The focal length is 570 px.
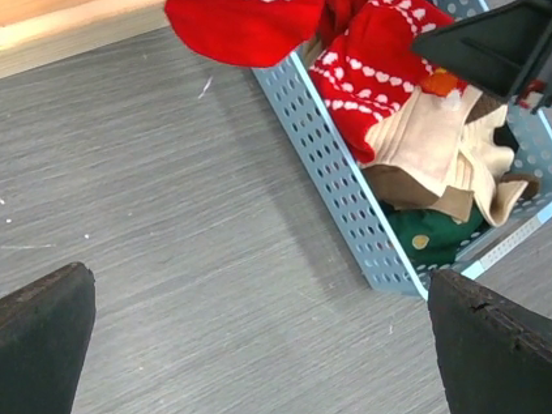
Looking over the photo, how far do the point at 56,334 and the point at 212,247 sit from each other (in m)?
0.340

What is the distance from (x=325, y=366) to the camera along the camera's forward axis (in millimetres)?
484

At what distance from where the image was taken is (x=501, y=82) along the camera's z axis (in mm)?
372

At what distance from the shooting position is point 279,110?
1.604ft

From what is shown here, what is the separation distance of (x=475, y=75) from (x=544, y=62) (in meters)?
0.046

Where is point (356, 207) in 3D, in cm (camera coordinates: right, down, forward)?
(6.5, 0.0, 45.4)

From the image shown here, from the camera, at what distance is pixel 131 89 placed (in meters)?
0.457

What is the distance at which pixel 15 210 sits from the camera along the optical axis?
0.408 meters

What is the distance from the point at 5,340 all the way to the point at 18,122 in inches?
14.29

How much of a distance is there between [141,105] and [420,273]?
0.275 meters

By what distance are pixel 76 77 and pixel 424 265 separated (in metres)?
0.329

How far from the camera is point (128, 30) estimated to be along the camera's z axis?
44.5 cm

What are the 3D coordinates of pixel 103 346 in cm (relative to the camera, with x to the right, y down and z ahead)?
(-12.8, 10.4, 41.7)

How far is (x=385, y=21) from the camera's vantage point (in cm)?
44.7

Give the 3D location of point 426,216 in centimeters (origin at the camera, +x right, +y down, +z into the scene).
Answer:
(12.4, 0.8, 46.9)

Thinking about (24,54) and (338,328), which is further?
(338,328)

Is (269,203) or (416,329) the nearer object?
(269,203)

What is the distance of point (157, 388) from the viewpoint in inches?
16.82

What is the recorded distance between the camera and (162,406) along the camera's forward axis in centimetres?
42.6

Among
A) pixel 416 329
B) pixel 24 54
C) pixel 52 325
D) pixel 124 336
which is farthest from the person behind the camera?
pixel 416 329

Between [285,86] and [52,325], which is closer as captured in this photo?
[52,325]

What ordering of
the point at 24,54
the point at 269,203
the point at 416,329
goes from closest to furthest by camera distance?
the point at 24,54 → the point at 269,203 → the point at 416,329

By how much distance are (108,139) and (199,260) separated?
0.120 meters
